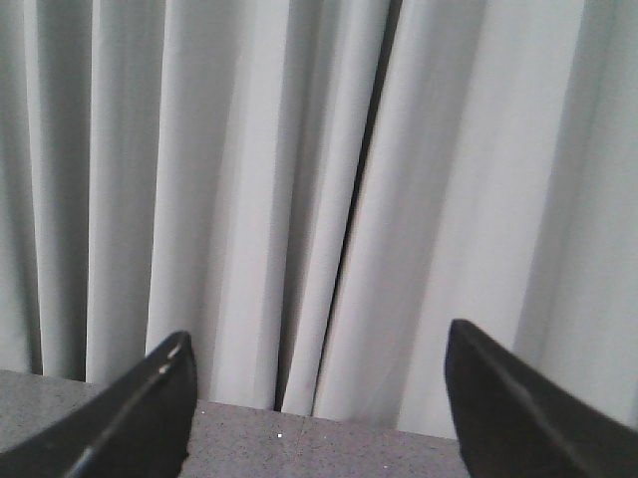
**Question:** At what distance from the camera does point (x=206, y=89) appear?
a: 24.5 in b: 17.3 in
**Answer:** a

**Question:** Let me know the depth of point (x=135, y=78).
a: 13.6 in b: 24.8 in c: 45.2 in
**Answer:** b

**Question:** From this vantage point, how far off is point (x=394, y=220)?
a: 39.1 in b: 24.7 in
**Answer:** b

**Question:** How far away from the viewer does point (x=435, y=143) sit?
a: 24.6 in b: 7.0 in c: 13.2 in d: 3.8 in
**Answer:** a

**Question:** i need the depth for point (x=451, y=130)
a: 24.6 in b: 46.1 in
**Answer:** a

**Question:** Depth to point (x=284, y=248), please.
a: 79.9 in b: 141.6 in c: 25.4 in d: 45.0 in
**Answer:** c

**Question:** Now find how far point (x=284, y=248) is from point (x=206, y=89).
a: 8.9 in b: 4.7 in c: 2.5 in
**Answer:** a

